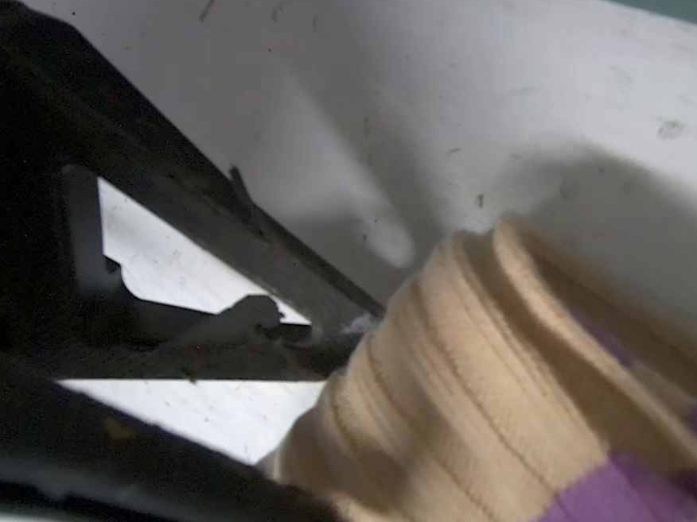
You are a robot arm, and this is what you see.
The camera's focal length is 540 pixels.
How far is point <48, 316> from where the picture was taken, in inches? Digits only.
4.7
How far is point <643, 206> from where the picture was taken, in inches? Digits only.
3.5
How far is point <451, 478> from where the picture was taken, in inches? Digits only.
3.2
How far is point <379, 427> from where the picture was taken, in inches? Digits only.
3.5
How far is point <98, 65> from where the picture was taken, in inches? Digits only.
4.2
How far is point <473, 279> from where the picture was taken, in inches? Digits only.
3.3
